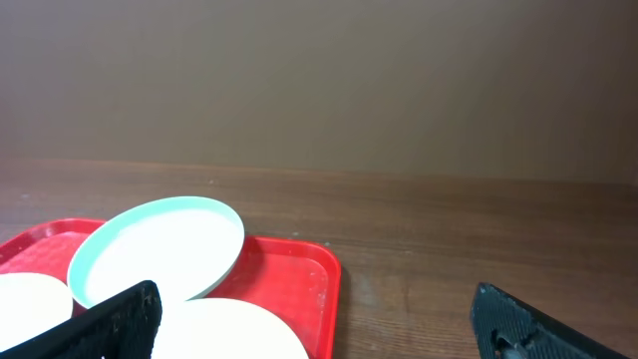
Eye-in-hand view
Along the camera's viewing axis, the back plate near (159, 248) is 39.9 cm out.
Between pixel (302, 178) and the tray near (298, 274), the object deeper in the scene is pixel (302, 178).
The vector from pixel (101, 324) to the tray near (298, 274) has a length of 31.0 cm.
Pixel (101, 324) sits 6.9 cm from the camera.
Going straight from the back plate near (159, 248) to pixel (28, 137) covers 53.2 cm.
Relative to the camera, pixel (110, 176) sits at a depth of 61.6 cm.
